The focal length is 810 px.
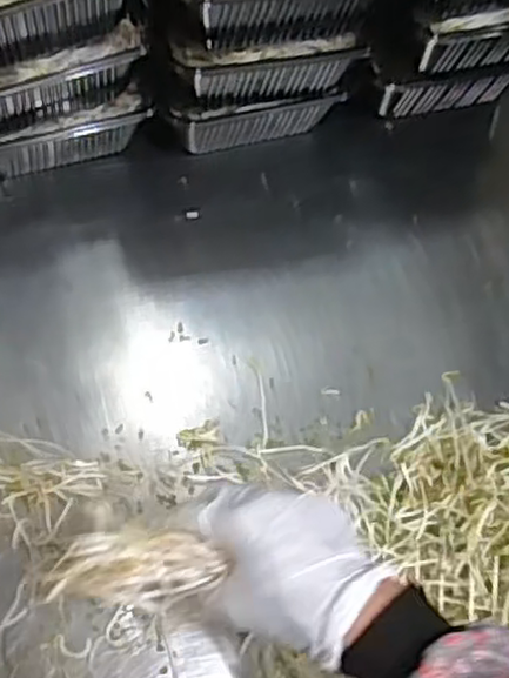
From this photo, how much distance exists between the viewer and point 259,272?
0.74 metres

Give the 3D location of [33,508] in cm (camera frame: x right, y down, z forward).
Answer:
(-17.1, 13.1, 59.8)

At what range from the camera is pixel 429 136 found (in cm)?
91.4

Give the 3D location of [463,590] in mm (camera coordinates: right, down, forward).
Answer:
(154, 190, 615)

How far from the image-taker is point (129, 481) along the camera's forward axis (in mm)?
622

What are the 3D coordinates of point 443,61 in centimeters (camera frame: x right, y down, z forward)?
(15.7, -23.4, 77.1)

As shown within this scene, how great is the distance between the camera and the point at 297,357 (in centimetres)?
70.8

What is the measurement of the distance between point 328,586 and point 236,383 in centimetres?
29.1

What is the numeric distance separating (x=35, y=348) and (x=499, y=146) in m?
0.53

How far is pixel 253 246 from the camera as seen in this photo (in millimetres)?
751

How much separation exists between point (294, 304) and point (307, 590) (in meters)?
0.35

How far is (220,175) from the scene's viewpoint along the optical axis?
2.584 ft

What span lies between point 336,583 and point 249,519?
5.7cm

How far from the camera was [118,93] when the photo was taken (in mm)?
721

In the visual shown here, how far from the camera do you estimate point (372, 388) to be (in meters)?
0.71

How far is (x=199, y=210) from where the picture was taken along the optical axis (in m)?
0.76
